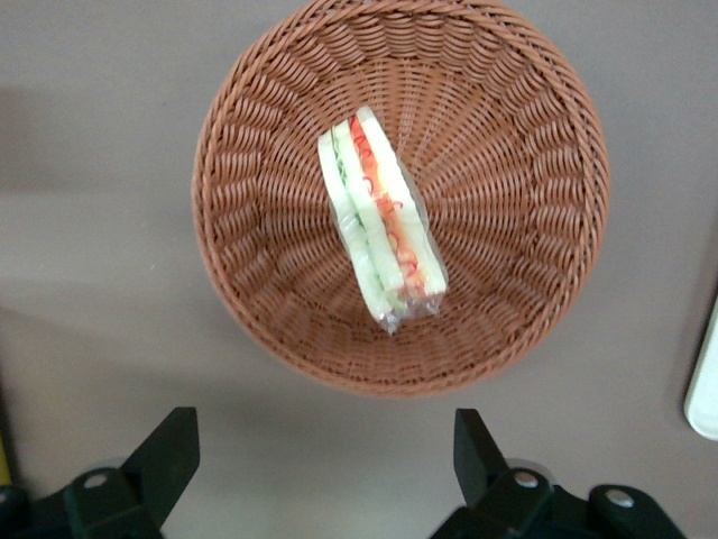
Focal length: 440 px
**Question:** Say whether the sandwich at [378, 219] is located less than 10 cm from the camera that shot this.
**Answer:** No

**Question:** Kindly provide the distance between the sandwich at [378, 219] and point [192, 121].
**Answer:** Approx. 19.0 cm

**Question:** Which of the two, point [203, 520] or the basket at [516, 202], is further from the camera?
**Answer:** Point [203, 520]

**Question:** Looking at this photo, would you say point [319, 481] is nearer to the camera than point [112, 475]?
**Answer:** No

**Question:** If I'm looking through this camera, how far away is point [413, 102]?
**Answer:** Approx. 32.2 cm

